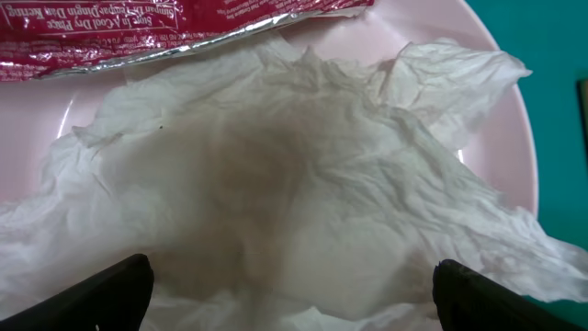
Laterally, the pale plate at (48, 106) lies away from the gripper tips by 9 centimeters to the left.
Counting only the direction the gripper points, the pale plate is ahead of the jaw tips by 3 centimeters.
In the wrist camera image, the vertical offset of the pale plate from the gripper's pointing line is 4 centimeters up.
